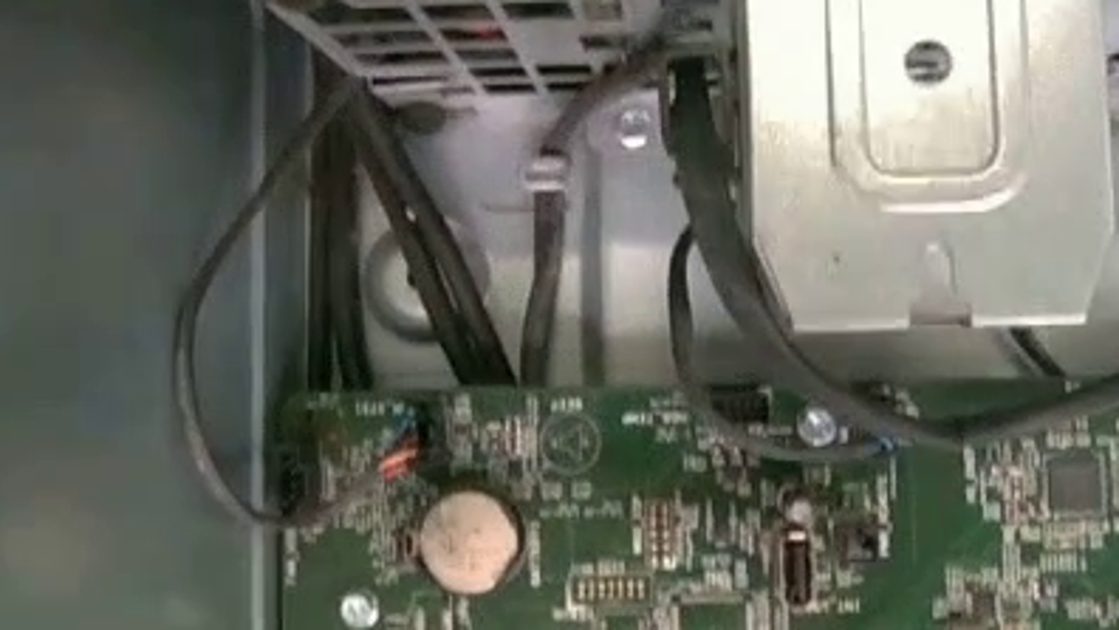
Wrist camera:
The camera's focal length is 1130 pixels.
Operator: Before I do anything, I need to know how wide the small round battery is.
Robot: 2.1 centimetres
Operator: What's the length of the vector from the silver metal cage at (922, 4) to the small round battery at (473, 543)?
Robot: 13.6 centimetres
Operator: between the small round battery and the silver metal cage which is further from camera
Robot: the small round battery
